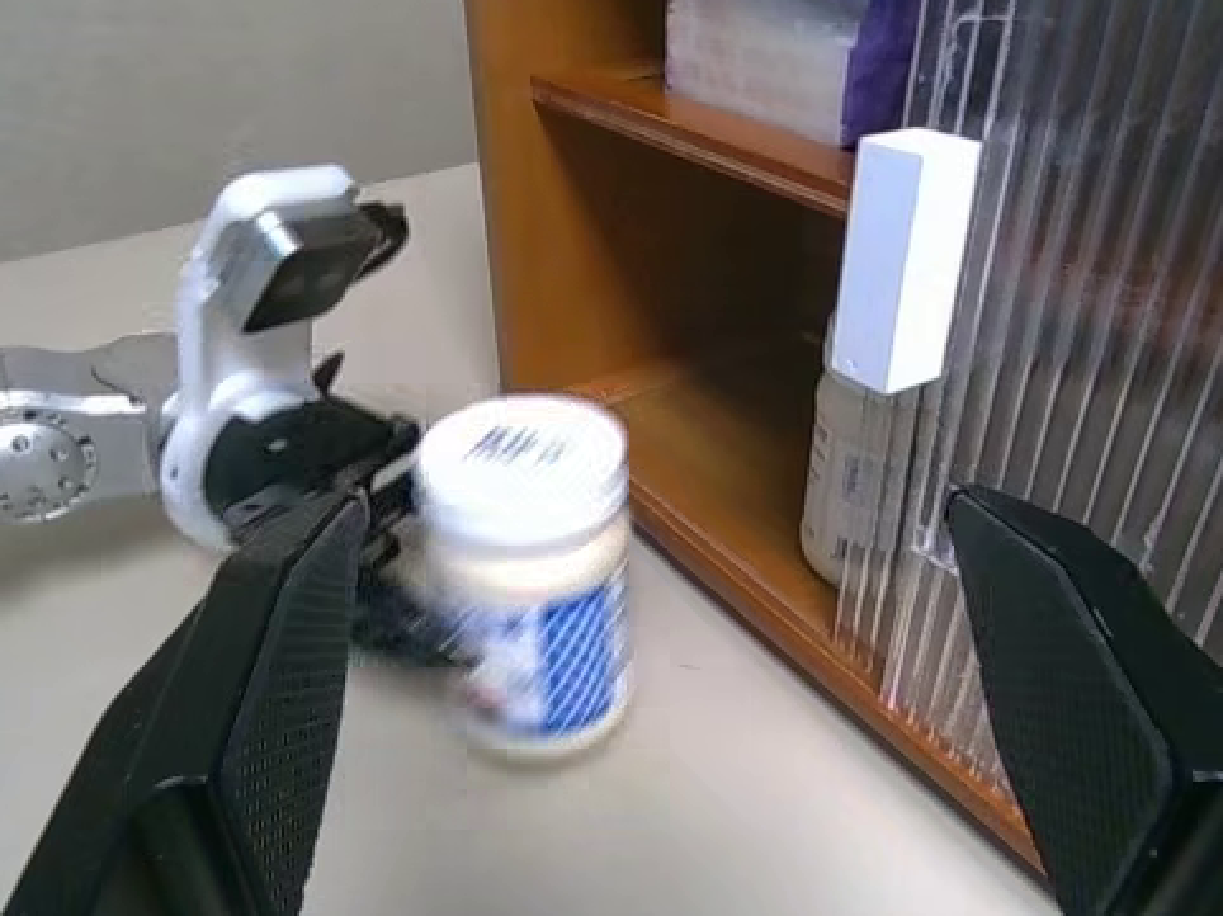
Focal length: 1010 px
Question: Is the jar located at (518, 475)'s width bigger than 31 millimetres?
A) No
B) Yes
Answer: B

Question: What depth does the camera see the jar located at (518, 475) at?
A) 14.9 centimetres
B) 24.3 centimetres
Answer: B

